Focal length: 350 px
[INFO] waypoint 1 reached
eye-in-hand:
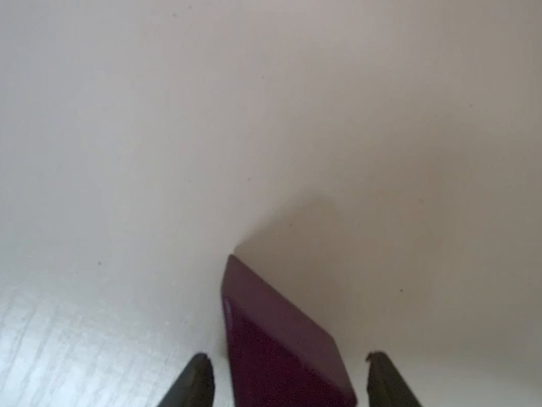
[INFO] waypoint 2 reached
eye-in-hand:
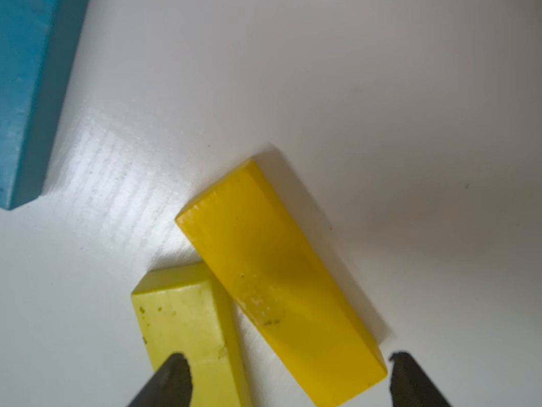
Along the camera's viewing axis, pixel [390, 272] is 135 mm out.
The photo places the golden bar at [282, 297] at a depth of 123 mm.
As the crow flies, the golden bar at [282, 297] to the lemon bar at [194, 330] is 33 mm.
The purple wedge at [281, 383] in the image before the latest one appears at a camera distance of 78 mm.
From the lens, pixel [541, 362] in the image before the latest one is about 119 mm away.
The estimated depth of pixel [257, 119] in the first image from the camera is 102 mm.
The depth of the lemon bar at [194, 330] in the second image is 125 mm.
